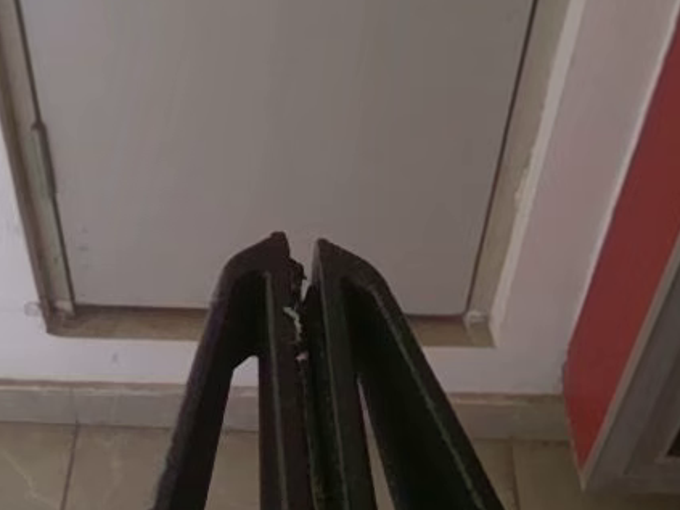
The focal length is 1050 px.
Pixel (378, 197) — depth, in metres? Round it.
It's 1.21 metres away.
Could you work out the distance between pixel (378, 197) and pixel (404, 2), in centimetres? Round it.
25 centimetres
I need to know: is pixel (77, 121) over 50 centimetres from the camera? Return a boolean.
true
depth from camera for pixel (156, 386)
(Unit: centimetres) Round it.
I'd estimate 138 centimetres.
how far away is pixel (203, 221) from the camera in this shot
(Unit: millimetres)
Approximately 1221 millimetres.
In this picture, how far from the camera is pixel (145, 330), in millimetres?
It's 1317 millimetres away.
